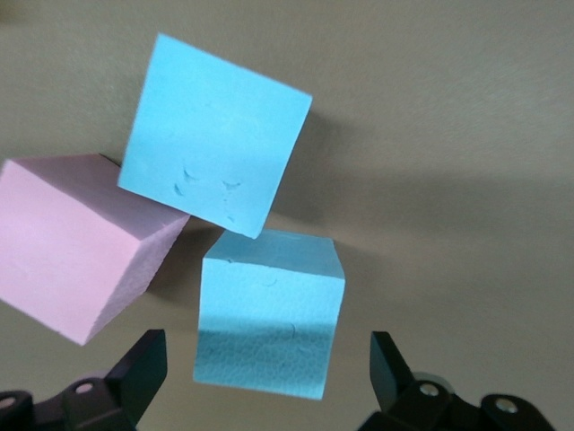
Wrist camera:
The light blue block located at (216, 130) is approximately 6 cm in width.
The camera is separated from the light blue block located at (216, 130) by 13 cm.
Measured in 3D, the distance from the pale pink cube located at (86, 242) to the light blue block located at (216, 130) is 7 cm.
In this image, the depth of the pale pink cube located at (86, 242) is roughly 14 cm.
